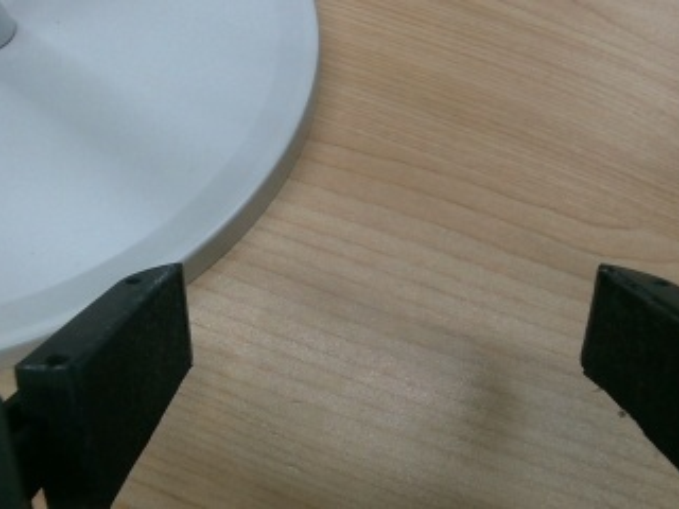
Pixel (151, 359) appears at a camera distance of 7.3 centimetres.
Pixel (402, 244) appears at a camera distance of 12.5 centimetres.
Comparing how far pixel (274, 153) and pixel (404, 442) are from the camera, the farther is pixel (274, 153).
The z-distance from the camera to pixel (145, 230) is 11.6 centimetres.
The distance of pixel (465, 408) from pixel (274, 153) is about 8.1 centimetres.
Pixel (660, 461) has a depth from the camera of 10.5 centimetres.
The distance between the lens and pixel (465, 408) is 10.8 centimetres.
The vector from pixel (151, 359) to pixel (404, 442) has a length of 6.0 centimetres.
